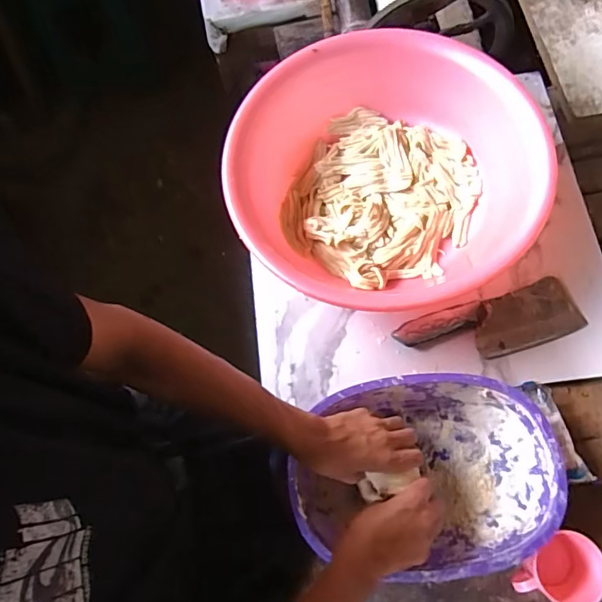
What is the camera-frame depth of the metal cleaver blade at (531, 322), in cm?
65.9
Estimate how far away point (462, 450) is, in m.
0.55
